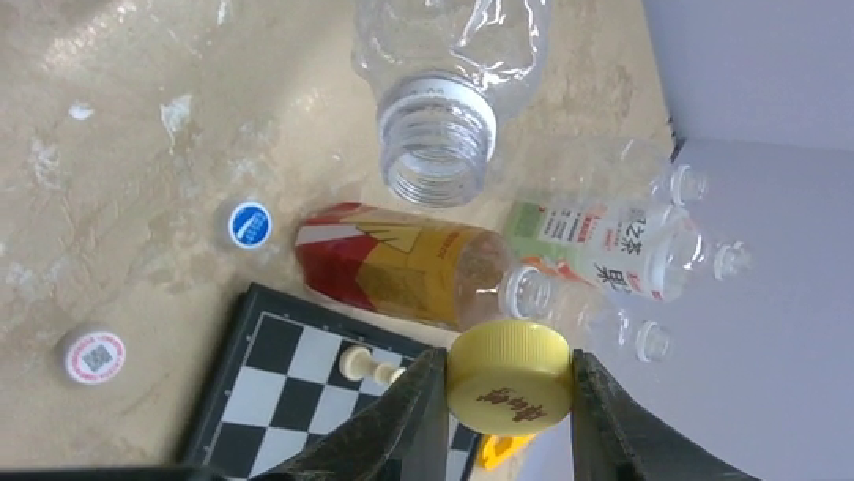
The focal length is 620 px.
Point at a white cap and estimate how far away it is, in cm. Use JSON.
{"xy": [92, 352], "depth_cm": 32.0}
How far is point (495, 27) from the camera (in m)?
0.17
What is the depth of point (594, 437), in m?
0.09
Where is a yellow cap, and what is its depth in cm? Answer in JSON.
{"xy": [509, 384], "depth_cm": 13.4}
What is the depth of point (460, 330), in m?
0.37
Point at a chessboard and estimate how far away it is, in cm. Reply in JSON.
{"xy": [278, 393], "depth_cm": 41.1}
